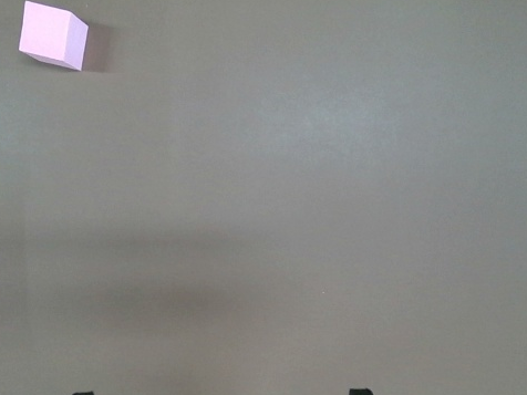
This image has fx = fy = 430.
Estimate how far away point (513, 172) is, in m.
0.631
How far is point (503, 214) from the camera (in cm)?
64.2
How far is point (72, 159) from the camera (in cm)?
63.5
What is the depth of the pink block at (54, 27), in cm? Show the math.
Physical span: about 6.9 cm
Edges: (46, 62), (59, 8)
Span in the image = sqrt((59 - 46)^2 + (62 - 8)^2) = 56 px
Depth = focal length * physical span / span in the image = 430 * 6.9 / 56 = 53.0 cm
